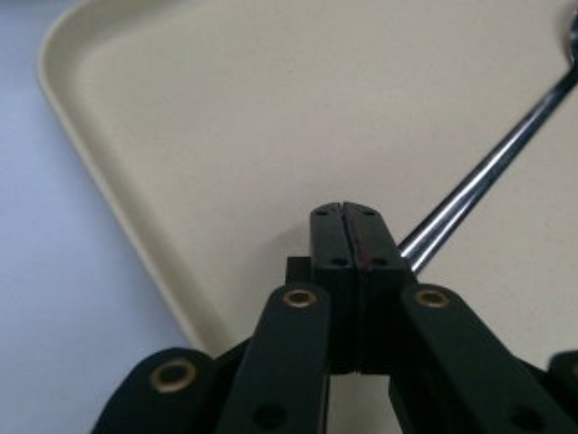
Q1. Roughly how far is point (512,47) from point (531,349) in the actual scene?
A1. The vector from point (512,47) to point (531,349) has a length of 116 mm.

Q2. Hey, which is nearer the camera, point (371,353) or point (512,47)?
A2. When point (371,353) and point (512,47) are compared by distance to the camera, the closer is point (371,353).

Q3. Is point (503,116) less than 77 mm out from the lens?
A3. No.

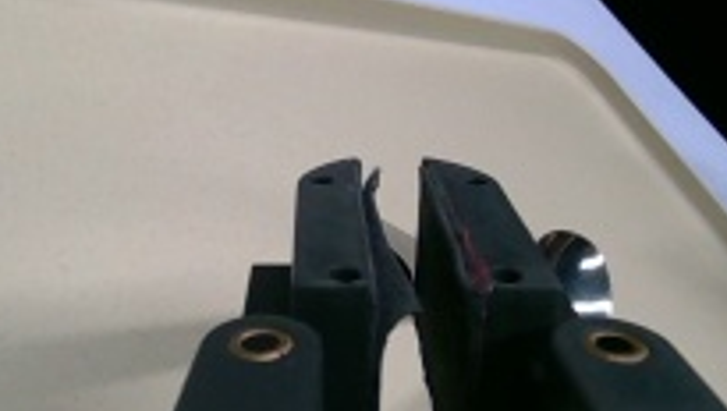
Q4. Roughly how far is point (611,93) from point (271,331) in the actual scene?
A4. The vector from point (611,93) to point (271,331) has a length of 379 mm.

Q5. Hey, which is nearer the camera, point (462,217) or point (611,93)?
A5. When point (462,217) and point (611,93) are compared by distance to the camera, the closer is point (462,217).

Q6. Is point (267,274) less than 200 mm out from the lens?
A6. Yes.

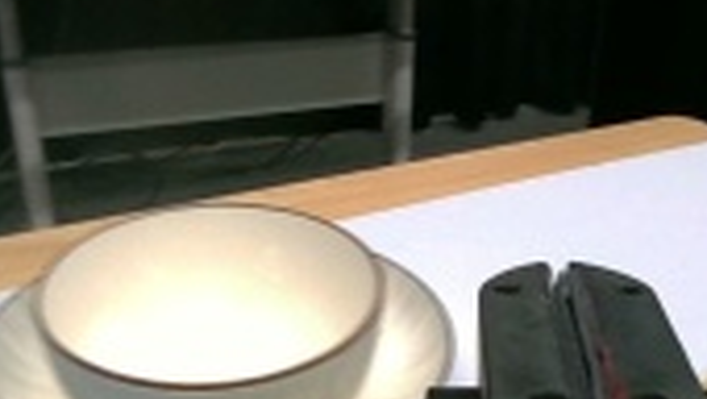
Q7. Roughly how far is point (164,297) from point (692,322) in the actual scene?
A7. The vector from point (164,297) to point (692,322) has a length of 253 mm.

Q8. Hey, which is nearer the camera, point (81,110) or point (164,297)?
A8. When point (81,110) and point (164,297) are compared by distance to the camera, the closer is point (164,297).

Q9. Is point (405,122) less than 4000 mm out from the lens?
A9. Yes.

